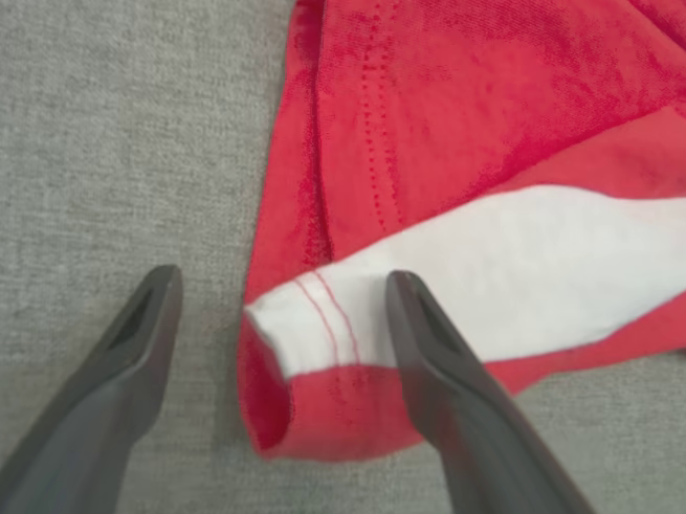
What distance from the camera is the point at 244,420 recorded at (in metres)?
0.102

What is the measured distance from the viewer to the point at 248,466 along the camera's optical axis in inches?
4.23

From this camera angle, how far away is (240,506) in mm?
106

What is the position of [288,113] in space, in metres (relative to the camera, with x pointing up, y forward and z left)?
(0.034, 0.121, 0.013)

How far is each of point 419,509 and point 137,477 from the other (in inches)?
2.72

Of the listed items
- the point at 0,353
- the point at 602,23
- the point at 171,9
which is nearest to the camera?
the point at 0,353

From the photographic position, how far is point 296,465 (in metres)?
0.113

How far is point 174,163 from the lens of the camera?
0.107m

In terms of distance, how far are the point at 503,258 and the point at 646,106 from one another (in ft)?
0.281

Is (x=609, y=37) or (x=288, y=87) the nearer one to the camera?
(x=288, y=87)

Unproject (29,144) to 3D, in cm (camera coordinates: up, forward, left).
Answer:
(2.2, 9.3, 6.2)

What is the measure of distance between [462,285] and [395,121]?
0.045 m

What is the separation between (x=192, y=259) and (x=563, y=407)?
0.366 feet

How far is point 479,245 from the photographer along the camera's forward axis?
119 millimetres

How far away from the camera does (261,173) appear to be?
0.382 feet

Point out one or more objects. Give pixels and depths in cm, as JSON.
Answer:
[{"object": "garment", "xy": [541, 108], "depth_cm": 15.1}]

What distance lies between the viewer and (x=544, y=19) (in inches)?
5.79

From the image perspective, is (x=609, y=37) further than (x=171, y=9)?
Yes
